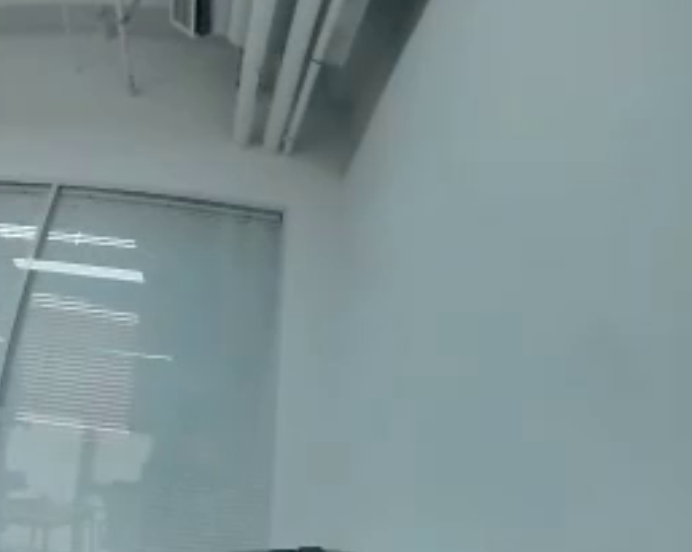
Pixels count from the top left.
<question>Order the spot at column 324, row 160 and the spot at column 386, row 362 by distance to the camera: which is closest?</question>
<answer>spot at column 386, row 362</answer>
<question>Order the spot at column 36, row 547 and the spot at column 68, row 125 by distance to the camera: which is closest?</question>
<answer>spot at column 36, row 547</answer>
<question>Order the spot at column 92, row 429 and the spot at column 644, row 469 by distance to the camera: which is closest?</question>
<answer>spot at column 644, row 469</answer>
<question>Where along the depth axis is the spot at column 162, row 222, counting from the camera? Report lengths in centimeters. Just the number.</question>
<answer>168</answer>
